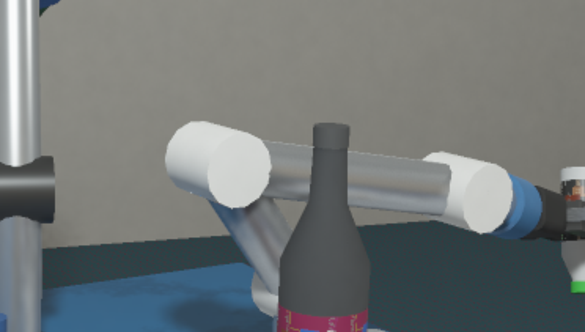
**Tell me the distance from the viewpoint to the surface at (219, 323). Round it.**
134 cm

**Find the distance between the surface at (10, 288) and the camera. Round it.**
111 cm

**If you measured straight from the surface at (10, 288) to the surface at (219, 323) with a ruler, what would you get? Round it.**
31 cm

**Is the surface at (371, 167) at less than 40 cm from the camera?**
no

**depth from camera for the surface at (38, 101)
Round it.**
112 cm

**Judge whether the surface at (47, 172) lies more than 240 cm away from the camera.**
no

